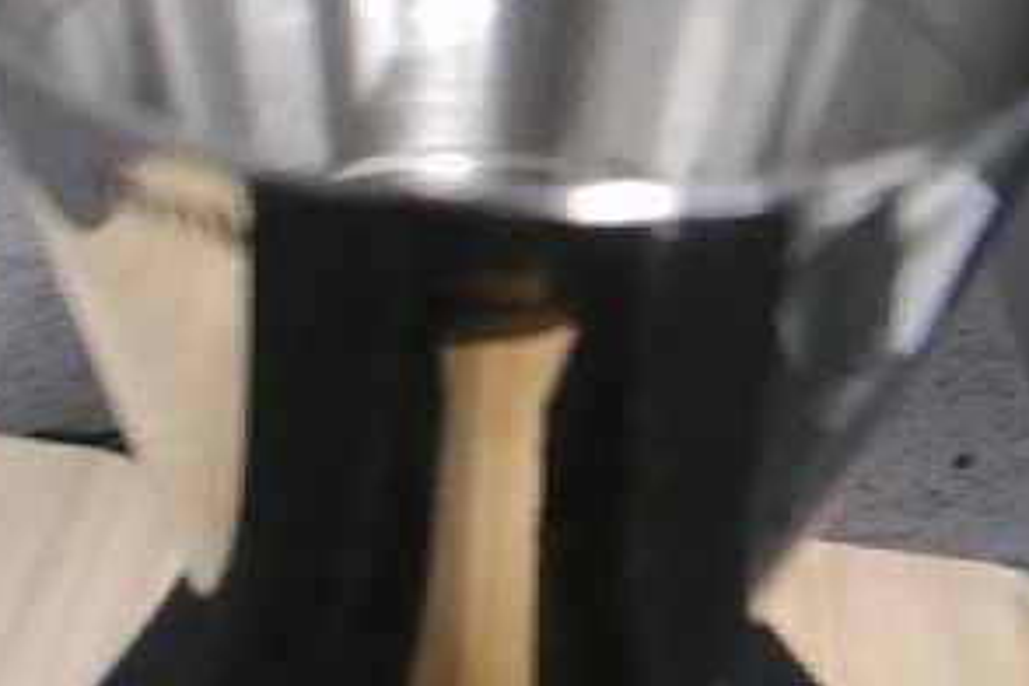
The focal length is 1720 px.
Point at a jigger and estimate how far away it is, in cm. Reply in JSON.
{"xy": [519, 124], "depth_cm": 10.2}
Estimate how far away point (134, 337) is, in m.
0.065
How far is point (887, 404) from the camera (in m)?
0.068
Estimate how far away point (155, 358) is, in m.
0.064
